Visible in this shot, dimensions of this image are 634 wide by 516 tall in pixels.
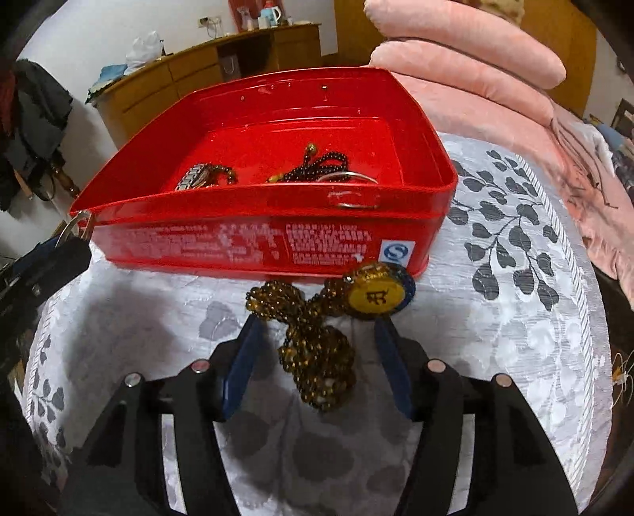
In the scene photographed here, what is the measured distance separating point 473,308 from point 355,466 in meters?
0.10

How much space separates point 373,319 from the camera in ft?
0.40

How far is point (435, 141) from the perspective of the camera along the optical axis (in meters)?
0.10

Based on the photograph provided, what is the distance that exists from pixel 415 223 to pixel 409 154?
0.10 meters

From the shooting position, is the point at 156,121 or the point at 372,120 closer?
the point at 156,121

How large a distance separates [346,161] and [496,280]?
0.15m

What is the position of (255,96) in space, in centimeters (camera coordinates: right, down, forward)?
(-7.6, -19.7, 23.8)

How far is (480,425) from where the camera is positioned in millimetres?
52

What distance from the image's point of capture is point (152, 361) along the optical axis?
0.368 ft

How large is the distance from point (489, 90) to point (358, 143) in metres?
0.64

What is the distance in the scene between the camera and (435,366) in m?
0.07

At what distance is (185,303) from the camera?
0.438 ft

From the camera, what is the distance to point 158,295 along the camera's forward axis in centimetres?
13.8

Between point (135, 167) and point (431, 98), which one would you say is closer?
point (135, 167)

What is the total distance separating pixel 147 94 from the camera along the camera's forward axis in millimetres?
866

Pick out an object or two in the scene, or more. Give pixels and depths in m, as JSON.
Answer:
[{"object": "red tin box", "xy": [253, 242], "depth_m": 0.108}, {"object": "yellow pendant", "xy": [372, 298], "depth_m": 0.112}, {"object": "cloth", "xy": [515, 317], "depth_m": 0.108}]

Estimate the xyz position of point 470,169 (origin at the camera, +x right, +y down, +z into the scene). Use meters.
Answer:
(0.145, -0.087, 0.187)

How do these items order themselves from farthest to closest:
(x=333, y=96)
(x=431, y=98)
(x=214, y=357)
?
1. (x=431, y=98)
2. (x=333, y=96)
3. (x=214, y=357)
